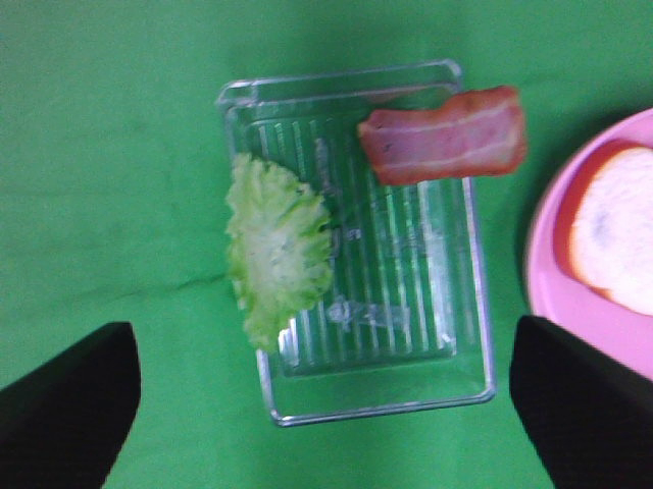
**Question:** What's the range from the camera to the spot at pixel (x=618, y=381), in cm? Round it. Say it as you would aloud.
**Answer:** Nine centimetres.

**Question:** Quick one: depth of the spot at pixel (x=481, y=248), in cm? Round it. Say it as you would aloud.
**Answer:** Thirty-three centimetres.

**Question:** Please estimate how far the spot at pixel (x=618, y=381) lies from the spot at pixel (x=339, y=212). (in cm) Round it. Say it as you would aloud.
**Answer:** Twenty-five centimetres.

**Question:** How far is the spot at pixel (x=335, y=273) from where the picture was taken, in cm? Round it. Say it as you would aloud.
**Answer:** Thirty-three centimetres.

